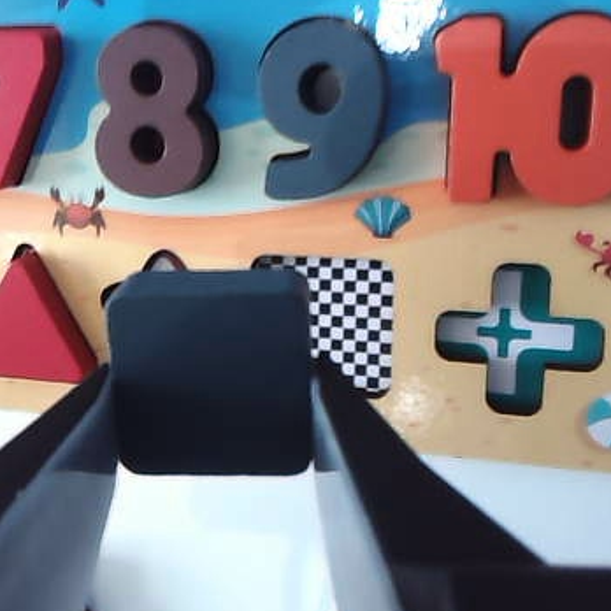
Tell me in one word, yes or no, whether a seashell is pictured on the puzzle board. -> Yes
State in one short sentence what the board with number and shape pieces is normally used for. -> It is used to teach children numbers and shapes by fitting pieces into matching slots.
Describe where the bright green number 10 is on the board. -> The 10 is orange-red, at the top right.
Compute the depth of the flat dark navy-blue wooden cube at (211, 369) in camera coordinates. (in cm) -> 11.0 cm
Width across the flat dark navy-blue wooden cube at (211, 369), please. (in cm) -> 2.9 cm
